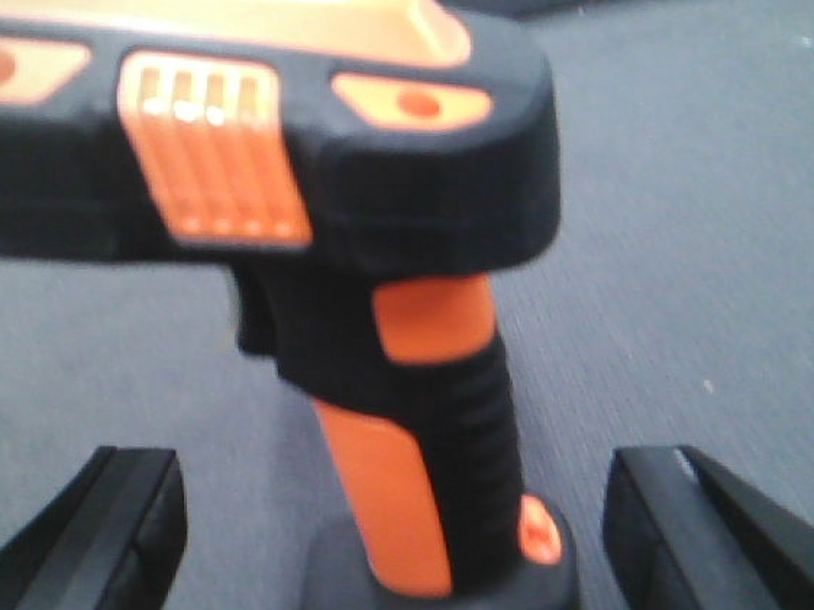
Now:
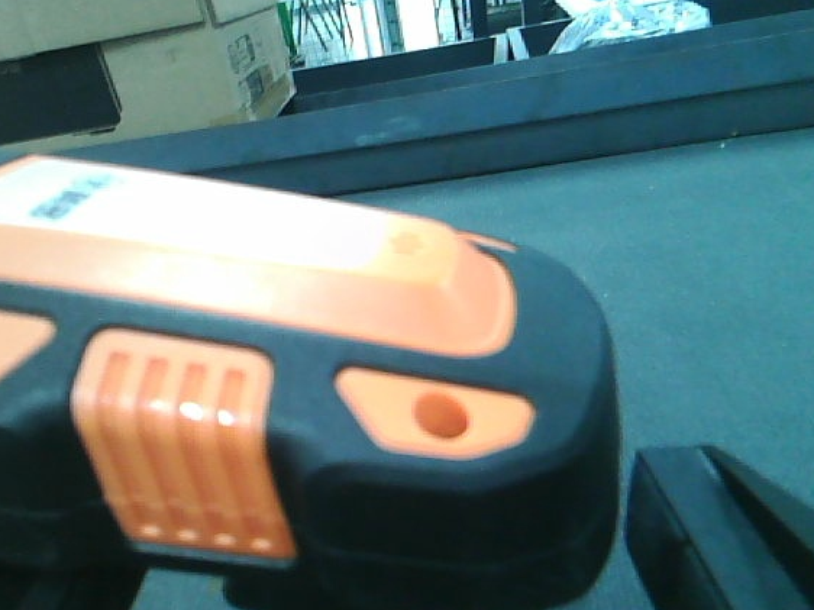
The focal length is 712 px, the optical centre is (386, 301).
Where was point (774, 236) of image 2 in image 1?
[613, 94]
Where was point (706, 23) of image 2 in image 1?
out of view
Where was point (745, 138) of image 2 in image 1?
[596, 9]
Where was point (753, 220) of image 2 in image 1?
[597, 82]
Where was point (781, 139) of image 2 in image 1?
[627, 8]
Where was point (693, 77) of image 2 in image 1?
out of view
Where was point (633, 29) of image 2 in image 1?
out of view
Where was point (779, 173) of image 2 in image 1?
[623, 38]
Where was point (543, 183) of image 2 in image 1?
hidden
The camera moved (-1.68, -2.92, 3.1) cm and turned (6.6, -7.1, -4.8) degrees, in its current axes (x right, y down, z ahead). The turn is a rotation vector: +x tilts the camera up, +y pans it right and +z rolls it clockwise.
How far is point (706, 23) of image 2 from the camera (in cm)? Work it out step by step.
Match in image 1: out of view, so can't triangulate
Estimated depth ≈ 125.0 cm
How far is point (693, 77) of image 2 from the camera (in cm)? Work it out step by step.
Match in image 1: out of view, so can't triangulate
Estimated depth ≈ 59.1 cm
